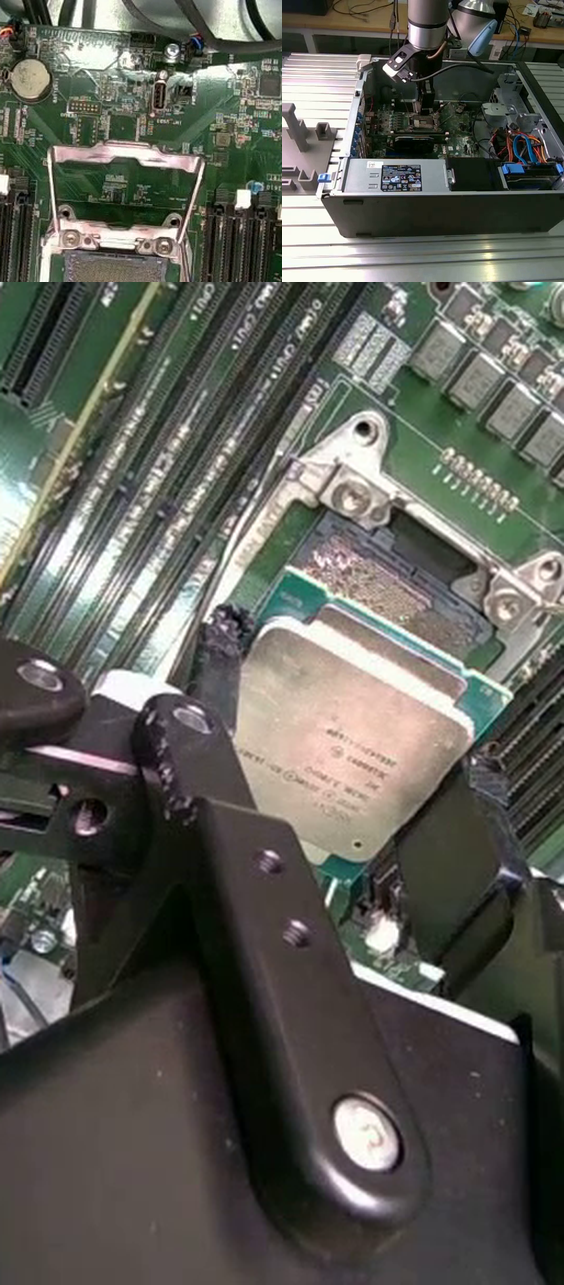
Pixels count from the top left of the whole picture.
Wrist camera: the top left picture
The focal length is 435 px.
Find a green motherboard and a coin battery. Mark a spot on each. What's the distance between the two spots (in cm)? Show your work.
Green motherboard: pixel (95, 106), depth: about 22.3 cm
Coin battery: pixel (30, 81), depth: about 21.9 cm
Difference in the image plane: about 3.5 cm
Depth difference = 22.3 - 21.9 = 0.4 cm
Distance = sqrt(difference in the image plane^2 + depth difference^2) = sqrt(3.5^2 + 0.4^2) = 3.5 cm
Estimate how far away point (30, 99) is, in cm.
22.0
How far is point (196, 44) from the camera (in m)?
0.205
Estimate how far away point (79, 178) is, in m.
0.222
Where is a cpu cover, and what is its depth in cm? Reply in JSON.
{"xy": [123, 149], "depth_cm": 16.7}
